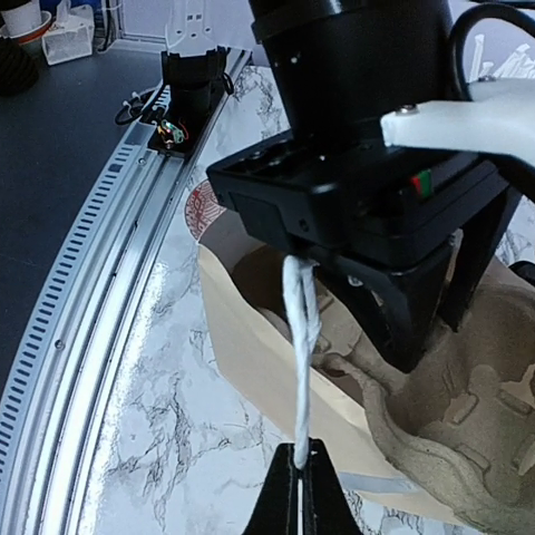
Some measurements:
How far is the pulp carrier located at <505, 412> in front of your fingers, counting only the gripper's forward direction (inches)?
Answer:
1.8 inches along the approach axis.
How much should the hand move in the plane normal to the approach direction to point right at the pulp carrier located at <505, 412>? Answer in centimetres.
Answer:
You'd move 9.8 centimetres to the right and 4.2 centimetres down.
